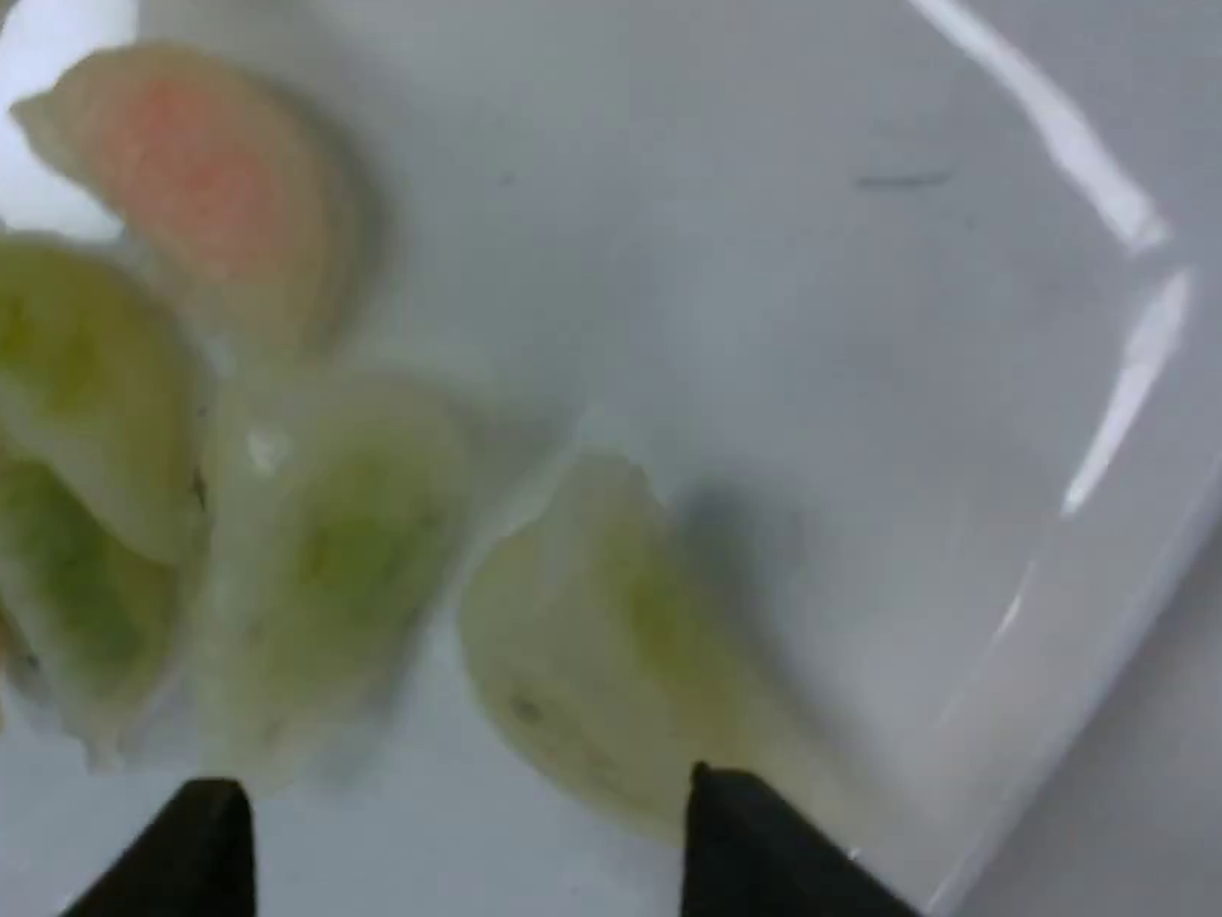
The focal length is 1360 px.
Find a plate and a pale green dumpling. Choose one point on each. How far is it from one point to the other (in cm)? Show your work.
Plate: pixel (929, 334), depth ≈ 15.3 cm
Pale green dumpling: pixel (614, 649), depth ≈ 16.2 cm
Difference in the image plane ≈ 5.0 cm
Depth difference = 16.2 - 15.3 = 0.9 cm
Total distance = sqrt(difference in the image plane^2 + depth difference^2) = sqrt(5.0^2 + 0.9^2) = 5.1 cm
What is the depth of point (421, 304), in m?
0.160
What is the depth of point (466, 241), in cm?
16.1
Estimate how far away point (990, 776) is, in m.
0.158
